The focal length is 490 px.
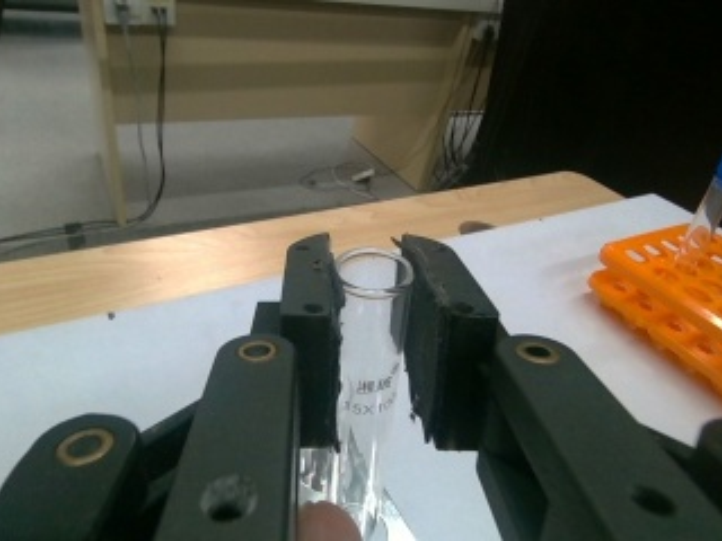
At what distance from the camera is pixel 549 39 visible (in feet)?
4.34

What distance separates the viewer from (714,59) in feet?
3.44

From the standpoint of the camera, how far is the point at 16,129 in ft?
6.08

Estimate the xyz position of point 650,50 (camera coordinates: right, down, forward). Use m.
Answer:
(0.641, -0.490, 1.147)

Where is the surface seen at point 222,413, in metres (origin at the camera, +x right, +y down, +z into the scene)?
(-0.017, 0.018, 0.059)

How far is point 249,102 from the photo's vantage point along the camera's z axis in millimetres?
1469

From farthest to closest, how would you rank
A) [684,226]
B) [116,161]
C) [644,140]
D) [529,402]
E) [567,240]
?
[116,161] → [644,140] → [567,240] → [684,226] → [529,402]

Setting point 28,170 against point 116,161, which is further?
point 28,170

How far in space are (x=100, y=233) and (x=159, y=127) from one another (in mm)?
372

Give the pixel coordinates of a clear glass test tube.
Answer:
(364, 373)

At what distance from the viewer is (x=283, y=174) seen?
6.382 ft

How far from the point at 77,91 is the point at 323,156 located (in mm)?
1294

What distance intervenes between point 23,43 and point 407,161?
2.48 metres

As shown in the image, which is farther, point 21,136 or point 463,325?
point 21,136

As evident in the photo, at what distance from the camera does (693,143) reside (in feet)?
3.64

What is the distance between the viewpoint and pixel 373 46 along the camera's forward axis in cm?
156.7

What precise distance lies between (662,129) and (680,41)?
180 millimetres

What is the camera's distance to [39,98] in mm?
2145
